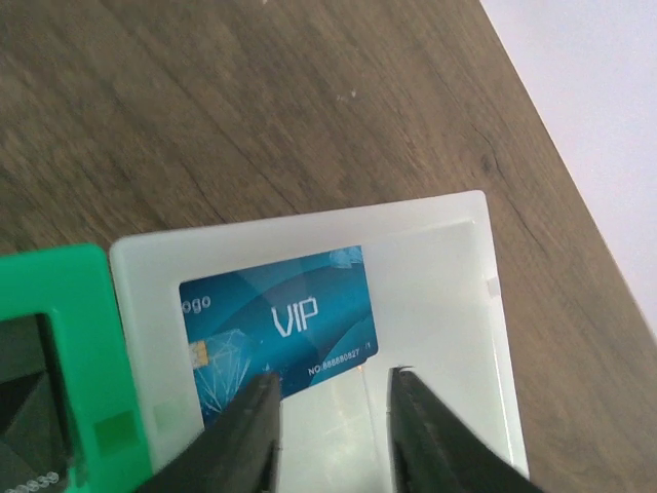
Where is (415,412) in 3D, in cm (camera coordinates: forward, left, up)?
(7.0, -1.4, -2.8)

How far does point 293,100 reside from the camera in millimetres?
192

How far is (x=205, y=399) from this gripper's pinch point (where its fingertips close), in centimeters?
6.2

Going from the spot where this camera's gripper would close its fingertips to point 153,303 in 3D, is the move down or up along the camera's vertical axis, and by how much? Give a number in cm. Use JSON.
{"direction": "up", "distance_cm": 2.4}

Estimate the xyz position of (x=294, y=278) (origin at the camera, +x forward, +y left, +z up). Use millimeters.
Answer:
(159, 15, -11)

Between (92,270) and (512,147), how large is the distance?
30.5cm

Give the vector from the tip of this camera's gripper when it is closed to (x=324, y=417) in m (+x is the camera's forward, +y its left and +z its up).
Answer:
(0.092, 0.004, -0.044)

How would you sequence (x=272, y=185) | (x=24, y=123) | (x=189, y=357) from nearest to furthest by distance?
(x=189, y=357), (x=24, y=123), (x=272, y=185)

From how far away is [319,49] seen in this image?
0.204m

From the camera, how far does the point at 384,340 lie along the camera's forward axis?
0.607ft

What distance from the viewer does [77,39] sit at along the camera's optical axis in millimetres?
142

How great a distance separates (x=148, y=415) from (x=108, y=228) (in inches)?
3.61

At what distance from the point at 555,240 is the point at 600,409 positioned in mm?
163

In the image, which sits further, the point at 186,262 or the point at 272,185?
the point at 272,185

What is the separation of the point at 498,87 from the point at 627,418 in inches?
13.54

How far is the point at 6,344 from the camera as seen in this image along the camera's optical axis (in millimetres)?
106

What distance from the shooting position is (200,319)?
136 millimetres

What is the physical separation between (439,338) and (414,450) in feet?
0.297

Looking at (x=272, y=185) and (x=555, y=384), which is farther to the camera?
(x=555, y=384)

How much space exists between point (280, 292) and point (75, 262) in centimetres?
9.0

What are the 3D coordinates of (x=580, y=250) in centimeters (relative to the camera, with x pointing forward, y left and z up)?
(35.9, -22.3, 0.0)

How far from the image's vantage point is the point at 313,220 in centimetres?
10.0

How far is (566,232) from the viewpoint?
1.129 feet

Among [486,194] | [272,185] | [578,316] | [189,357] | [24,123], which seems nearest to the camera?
[189,357]

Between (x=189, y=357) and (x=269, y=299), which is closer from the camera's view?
(x=189, y=357)

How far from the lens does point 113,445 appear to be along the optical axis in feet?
0.235

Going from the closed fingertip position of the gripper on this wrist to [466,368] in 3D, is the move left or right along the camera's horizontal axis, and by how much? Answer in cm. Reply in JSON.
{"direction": "right", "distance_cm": 5.0}
